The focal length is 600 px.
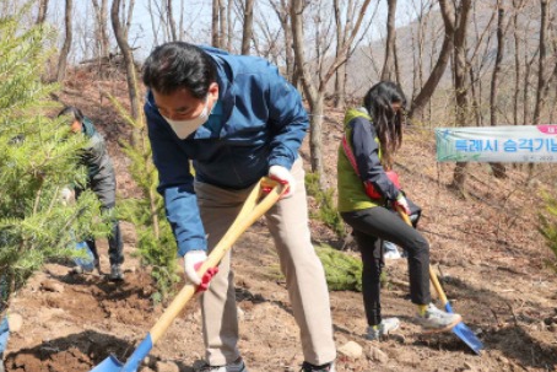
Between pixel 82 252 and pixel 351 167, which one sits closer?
pixel 82 252

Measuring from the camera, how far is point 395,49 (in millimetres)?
18220

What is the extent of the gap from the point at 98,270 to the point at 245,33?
569cm

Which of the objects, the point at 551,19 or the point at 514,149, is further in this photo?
the point at 551,19

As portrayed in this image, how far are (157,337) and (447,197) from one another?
36.7 feet

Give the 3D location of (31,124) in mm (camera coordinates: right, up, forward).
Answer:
(-935, 231, 2202)

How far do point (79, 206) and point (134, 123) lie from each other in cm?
340

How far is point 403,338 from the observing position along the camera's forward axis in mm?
4441

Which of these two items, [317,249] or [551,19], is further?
[551,19]

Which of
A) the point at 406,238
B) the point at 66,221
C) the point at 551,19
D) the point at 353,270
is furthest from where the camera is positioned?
the point at 551,19

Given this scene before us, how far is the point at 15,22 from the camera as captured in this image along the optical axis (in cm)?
202

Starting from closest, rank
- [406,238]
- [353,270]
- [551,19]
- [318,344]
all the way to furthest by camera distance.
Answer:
[318,344] < [406,238] < [353,270] < [551,19]

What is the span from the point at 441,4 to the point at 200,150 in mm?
9280

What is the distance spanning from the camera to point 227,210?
308cm

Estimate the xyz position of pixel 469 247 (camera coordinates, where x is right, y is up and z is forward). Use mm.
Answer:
(2998, -956, 9829)

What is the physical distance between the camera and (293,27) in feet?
24.3

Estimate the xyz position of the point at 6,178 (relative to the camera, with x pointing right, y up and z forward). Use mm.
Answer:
(-984, 26, 2113)

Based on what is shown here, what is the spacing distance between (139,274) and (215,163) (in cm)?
267

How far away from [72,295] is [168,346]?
1.37 m

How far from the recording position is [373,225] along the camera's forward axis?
13.1ft

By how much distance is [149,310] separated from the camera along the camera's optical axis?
468cm

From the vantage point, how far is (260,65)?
2.73 m

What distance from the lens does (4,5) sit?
2227 millimetres
